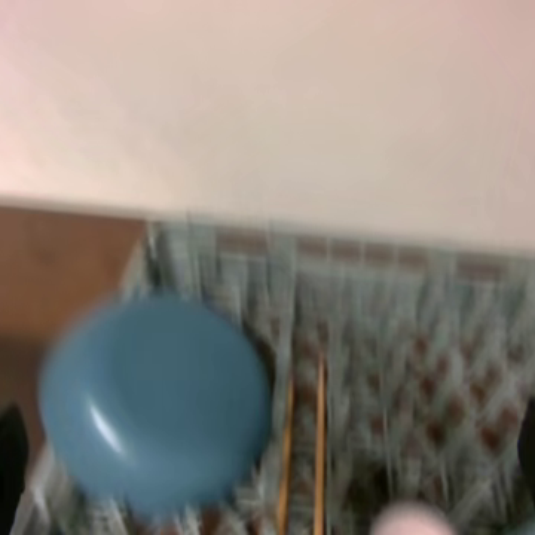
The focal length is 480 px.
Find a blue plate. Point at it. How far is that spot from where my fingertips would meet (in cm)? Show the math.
Where the fingertips would meet: pixel (273, 442), depth ≈ 9.5 cm
Blue plate: pixel (155, 388), depth ≈ 37.0 cm
Forward = object depth − fingertip depth = 37.0 − 9.5 = 27.5 cm
Right of the fingertips ≈ -9.1 cm
Down from the fingertips ≈ 6.0 cm
Total distance = √(forward² + right² + down²) = √(27.5² + (-9.1)² + 6.0²) = 29.6 cm
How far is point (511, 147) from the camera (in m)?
0.607
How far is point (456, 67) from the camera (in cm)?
54.7
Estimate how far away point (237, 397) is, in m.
0.404
